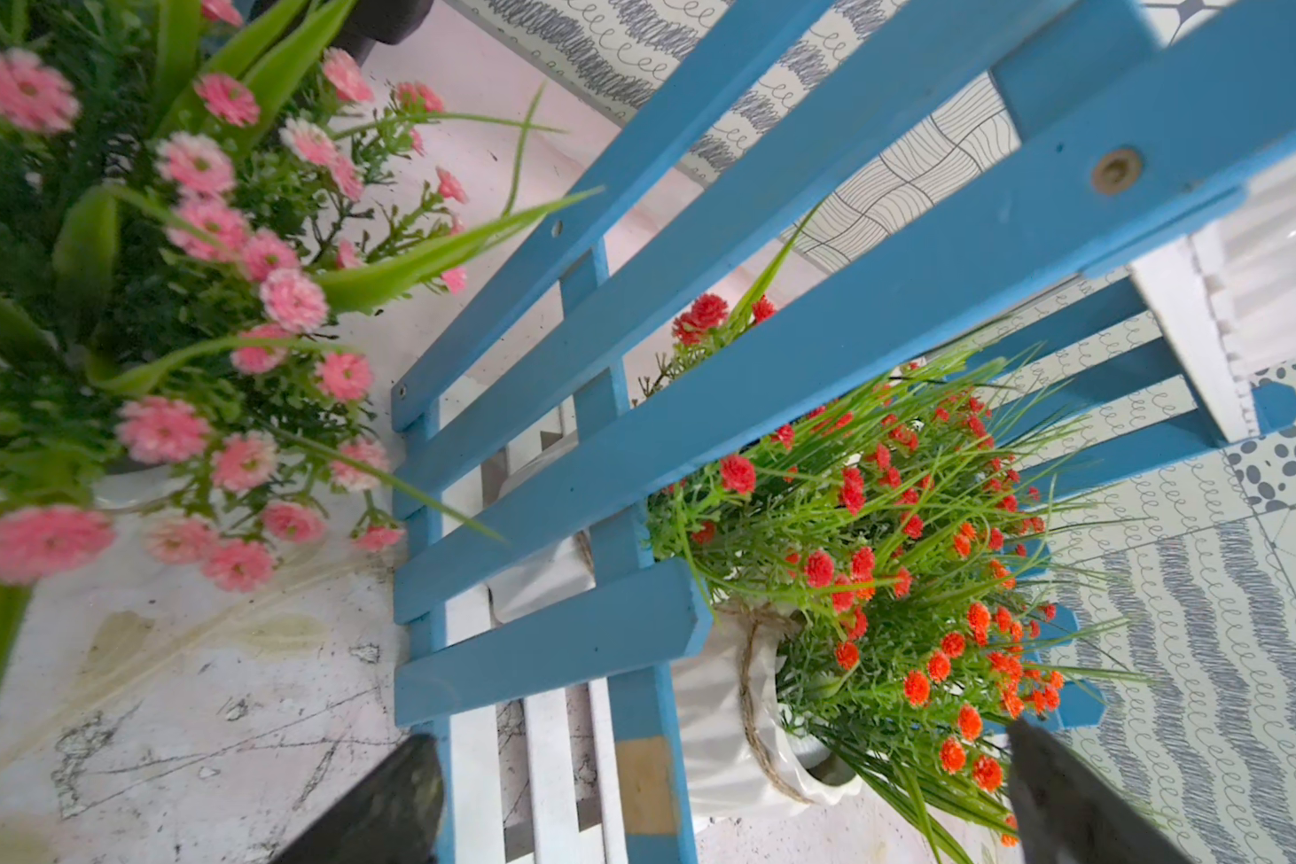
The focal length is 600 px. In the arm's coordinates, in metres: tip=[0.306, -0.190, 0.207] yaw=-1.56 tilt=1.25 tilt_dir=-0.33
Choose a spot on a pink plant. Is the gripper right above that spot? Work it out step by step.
Pink plant: pixel (43, 540)
Where the gripper would land: (335, 838)
Error right in the image ≈ -0.088 m
Error up in the image ≈ 0.017 m
Image right, in the arm's axes = (cos(yaw), sin(yaw)) = (cos(-1.56), sin(-1.56)) = (0.011, -1.000)
Image up, in the arm's axes = (-sin(yaw), cos(yaw)) = (1.000, 0.011)
Move = error right * image right + error up * image up = -0.088 * (0.011, -1.000) + 0.017 * (1.000, 0.011) = (0.016, 0.088) m
Target = tip + move = (0.306, -0.190) + (0.016, 0.088) = (0.322, -0.102) m
Length of the move = sqrt(0.016^2 + 0.088^2) = 0.089 m
Lined up (within 0.02 m)? 0.089 >= 0.02, so no
